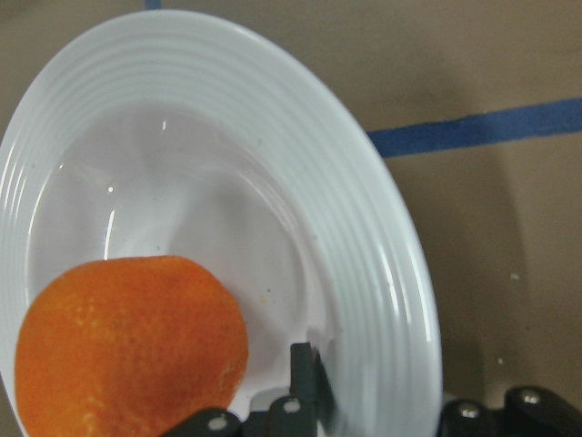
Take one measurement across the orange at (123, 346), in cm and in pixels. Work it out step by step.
Physical size: about 7.2 cm
Endpoints: (16, 349), (246, 343)
Apparent size = sqrt((246 - 16)^2 + (349 - 343)^2) = 230 px
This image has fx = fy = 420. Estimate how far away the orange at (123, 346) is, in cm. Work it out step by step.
Distance from the camera = focal length * physical size / apparent size = 420 * 7.2 / 230 = 13.1 cm
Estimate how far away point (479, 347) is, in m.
0.137
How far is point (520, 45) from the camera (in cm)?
12.6
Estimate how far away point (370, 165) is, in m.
0.112
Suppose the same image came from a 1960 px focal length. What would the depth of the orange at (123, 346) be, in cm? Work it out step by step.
Distance from the camera = focal length * physical size / apparent size = 1960 * 7.2 / 230 = 61.4 cm
